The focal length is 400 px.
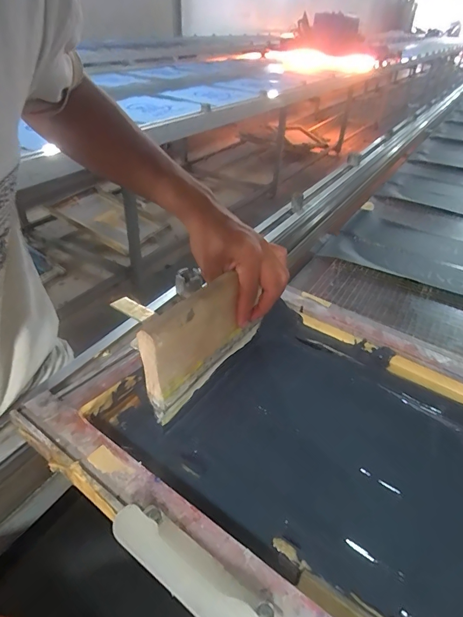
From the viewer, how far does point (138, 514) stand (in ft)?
0.887

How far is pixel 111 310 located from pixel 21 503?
1618 millimetres

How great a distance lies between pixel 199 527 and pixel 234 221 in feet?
0.964

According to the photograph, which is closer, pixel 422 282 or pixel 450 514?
pixel 450 514

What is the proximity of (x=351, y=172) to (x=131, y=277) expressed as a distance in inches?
49.28

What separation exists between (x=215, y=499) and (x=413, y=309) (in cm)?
44.4

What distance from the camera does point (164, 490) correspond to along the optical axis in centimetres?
31.6

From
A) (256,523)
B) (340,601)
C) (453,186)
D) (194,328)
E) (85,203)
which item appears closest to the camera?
(340,601)

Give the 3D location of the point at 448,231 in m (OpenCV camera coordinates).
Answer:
(0.478, -0.170, 0.873)

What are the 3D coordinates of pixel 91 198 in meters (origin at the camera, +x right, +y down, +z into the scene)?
(-0.912, -0.712, 2.574)

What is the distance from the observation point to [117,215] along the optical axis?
2.470 m

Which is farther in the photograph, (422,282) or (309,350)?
(422,282)

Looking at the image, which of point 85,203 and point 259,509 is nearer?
point 259,509

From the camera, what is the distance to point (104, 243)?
231.8 cm

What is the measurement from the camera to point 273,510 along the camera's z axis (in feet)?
1.107

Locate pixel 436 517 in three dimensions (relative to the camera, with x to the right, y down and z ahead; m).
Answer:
(0.180, 0.183, 0.347)

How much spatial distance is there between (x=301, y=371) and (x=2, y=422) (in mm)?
332

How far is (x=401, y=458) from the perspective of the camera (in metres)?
0.396

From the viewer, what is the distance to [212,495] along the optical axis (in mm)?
342

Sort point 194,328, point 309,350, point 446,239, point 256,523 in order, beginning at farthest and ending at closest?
1. point 446,239
2. point 309,350
3. point 194,328
4. point 256,523

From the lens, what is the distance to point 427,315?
2.019 ft

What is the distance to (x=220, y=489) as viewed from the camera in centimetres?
34.7

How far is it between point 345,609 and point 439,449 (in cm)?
19.5
